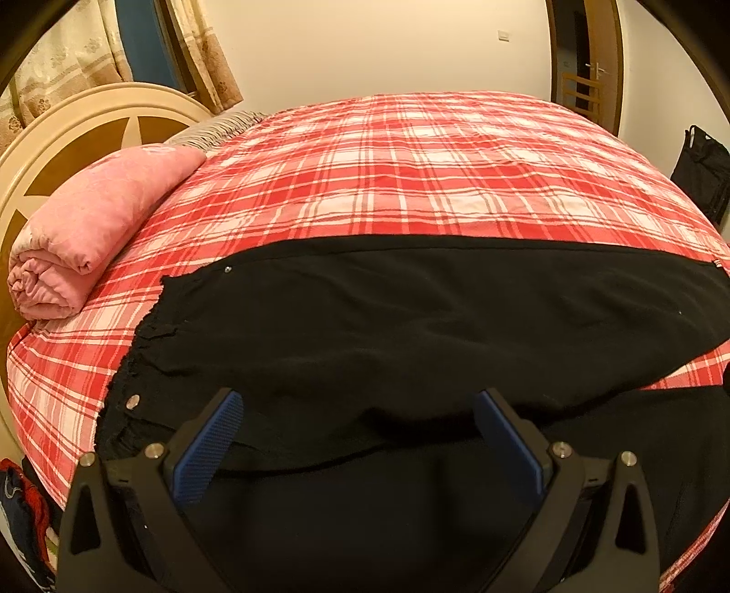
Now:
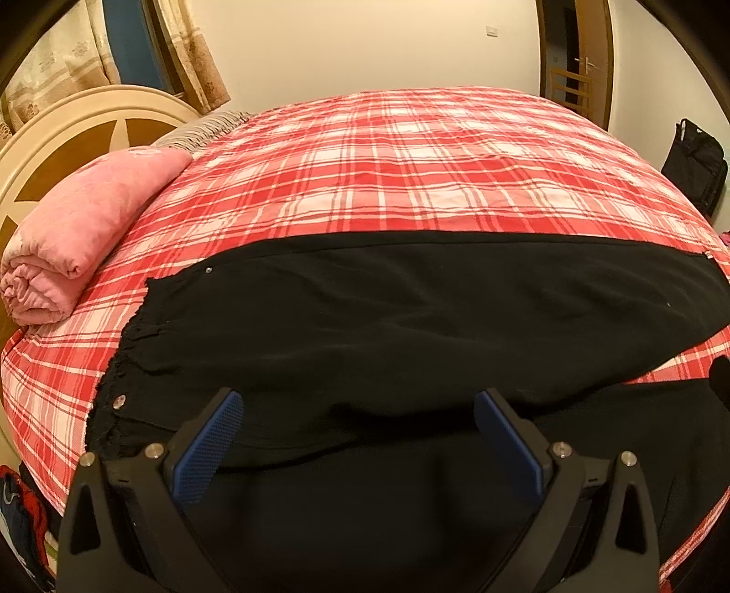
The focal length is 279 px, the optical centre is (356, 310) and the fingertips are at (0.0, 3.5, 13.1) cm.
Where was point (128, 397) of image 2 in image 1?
[142, 397]
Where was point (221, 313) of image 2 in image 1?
[245, 314]
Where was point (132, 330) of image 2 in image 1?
[146, 328]
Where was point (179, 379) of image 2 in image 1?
[197, 382]
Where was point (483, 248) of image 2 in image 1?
[504, 254]
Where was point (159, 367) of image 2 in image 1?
[175, 368]
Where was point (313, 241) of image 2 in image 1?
[335, 243]
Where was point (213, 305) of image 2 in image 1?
[236, 306]
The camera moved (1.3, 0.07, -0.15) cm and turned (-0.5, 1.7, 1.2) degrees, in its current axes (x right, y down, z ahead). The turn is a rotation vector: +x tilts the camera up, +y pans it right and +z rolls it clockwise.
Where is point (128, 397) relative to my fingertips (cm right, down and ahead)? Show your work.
Match in image 1: (142, 397)
Lens distortion: too large to triangulate
Depth by eye: about 16.9 cm
Right of the camera: about -19.3 cm
Down from the camera: about 7.3 cm
From the fingertips = (right, down, depth) - fingertips = (-19.3, 7.3, 16.9) - (0.0, 3.5, 13.1) = (-19.3, 3.8, 3.8) cm
If I closed now, would that point be between the fingertips? no
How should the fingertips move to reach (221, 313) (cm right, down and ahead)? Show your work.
Match in image 1: (245, 314)
Lens distortion: too large to triangulate
Depth by eye: about 20.2 cm
Right of the camera: about -10.6 cm
Down from the camera: about 0.2 cm
From the fingertips = (right, down, depth) - fingertips = (-10.6, 0.2, 20.2) - (0.0, 3.5, 13.1) = (-10.6, -3.3, 7.1) cm
If I closed now, would that point be between the fingertips? no
